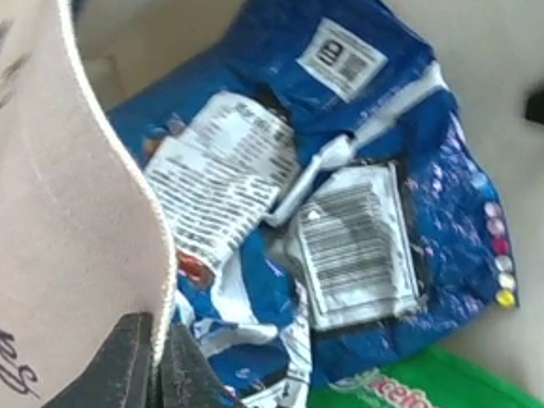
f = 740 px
Let me know the depth of the point at x=226, y=91. Measure in inches.
12.7
Is it more than 30 inches from the camera to the point at x=177, y=31? (Y/N)
N
Compute the depth of the point at x=460, y=98 in camera coordinates. Measure in inches.
11.5
Camera-to-point at x=539, y=10 range? Measure in inches.
10.5
Distance of the point at x=486, y=320 from the lens? Measure in inches.
11.0
